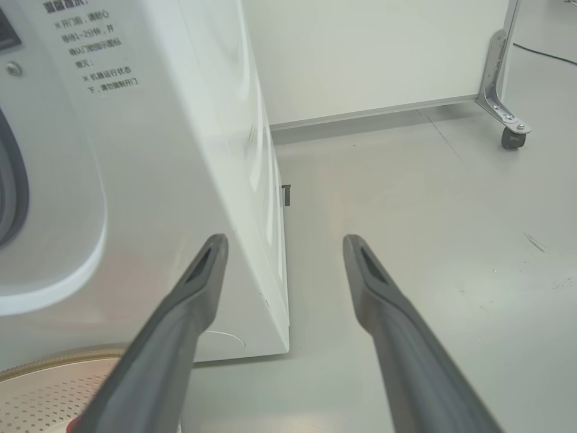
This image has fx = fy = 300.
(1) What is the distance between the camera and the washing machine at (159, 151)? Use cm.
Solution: Close to 19.0 centimeters.
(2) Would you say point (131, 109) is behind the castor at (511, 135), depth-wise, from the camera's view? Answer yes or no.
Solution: No
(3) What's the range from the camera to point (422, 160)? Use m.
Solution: That's 0.764 meters.
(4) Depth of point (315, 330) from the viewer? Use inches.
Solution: Roughly 18.6 inches from the viewpoint.
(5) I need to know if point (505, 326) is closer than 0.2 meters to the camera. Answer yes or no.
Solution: No
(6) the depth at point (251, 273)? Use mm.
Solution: Roughly 286 millimeters from the viewpoint.
